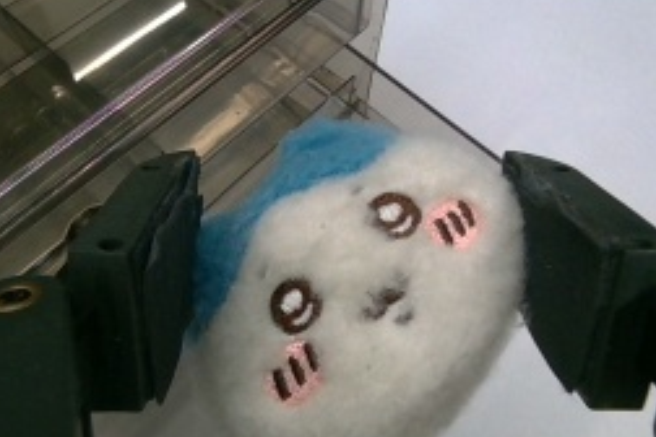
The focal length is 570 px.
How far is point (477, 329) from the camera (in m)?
0.076
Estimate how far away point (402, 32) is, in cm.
26.9
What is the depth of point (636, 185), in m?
0.234
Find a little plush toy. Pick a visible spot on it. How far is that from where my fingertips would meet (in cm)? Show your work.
Where the fingertips would meet: at (360, 227), depth ≈ 11.4 cm
Little plush toy: at (360, 274), depth ≈ 7.5 cm
Ahead = object depth - fingertip depth = 7.5 - 11.4 = -3.9 cm
Right of the fingertips ≈ -0.3 cm
Down from the fingertips ≈ 0.4 cm
Straight-line distance = sqrt(ahead^2 + right^2 + down^2) = sqrt((-3.9)^2 + (-0.3)^2 + 0.4^2) = 3.9 cm
